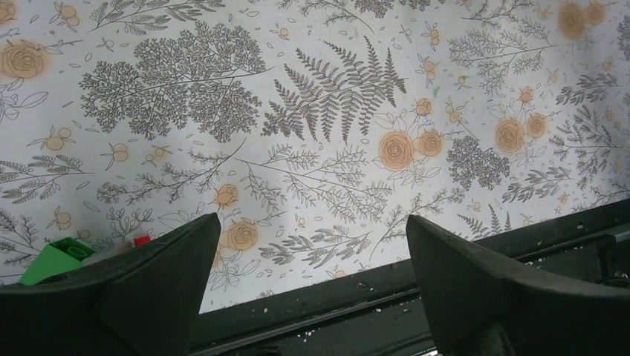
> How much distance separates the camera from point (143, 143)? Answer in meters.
Around 0.269 m.
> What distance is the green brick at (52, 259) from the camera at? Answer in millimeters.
225 mm from the camera.
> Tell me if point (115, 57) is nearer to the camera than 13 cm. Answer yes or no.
No
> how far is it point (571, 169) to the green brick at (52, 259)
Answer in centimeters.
My estimate is 53.5 cm.
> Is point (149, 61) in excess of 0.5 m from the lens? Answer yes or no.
No
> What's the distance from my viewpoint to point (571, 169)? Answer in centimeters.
Around 39.1 cm.
